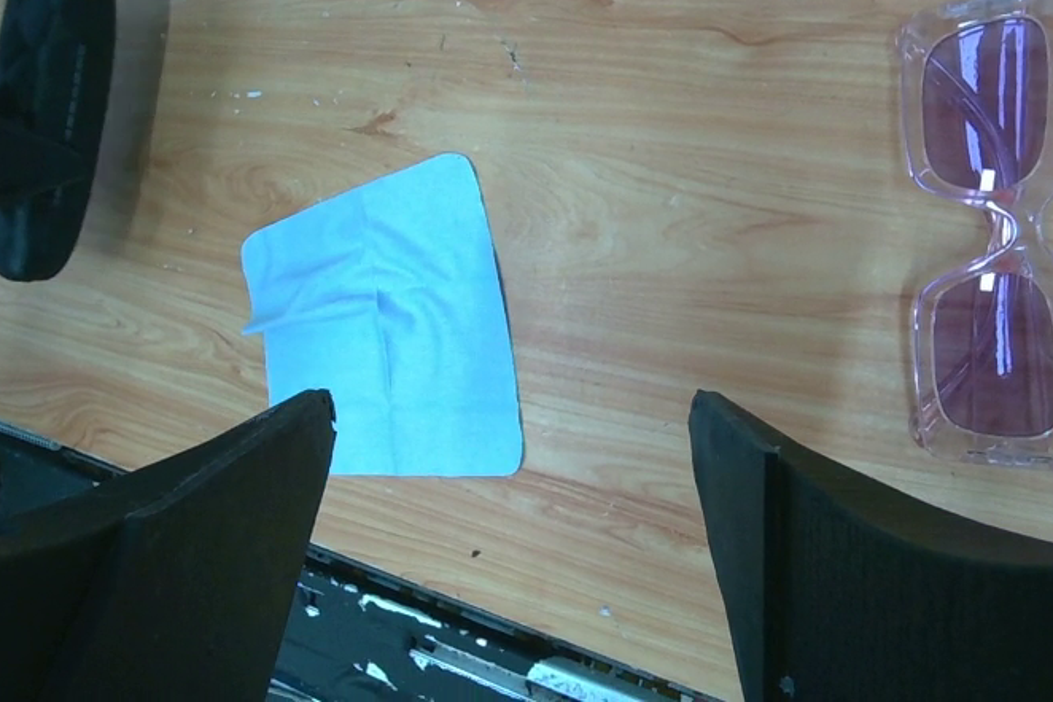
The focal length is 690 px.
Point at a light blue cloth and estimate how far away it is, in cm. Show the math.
Position in the image: (371, 276)
Edges: (352, 190), (400, 475)
Size in pixels = sqrt((400 - 352)**2 + (475 - 190)**2) = 289 px
Real size ~ 13.1 cm
Distance from the camera = focal length * real size / size in pixels = 690 * 13.1 / 289 = 31.3 cm
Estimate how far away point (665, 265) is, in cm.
26.3
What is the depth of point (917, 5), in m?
0.228
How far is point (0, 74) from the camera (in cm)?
32.2
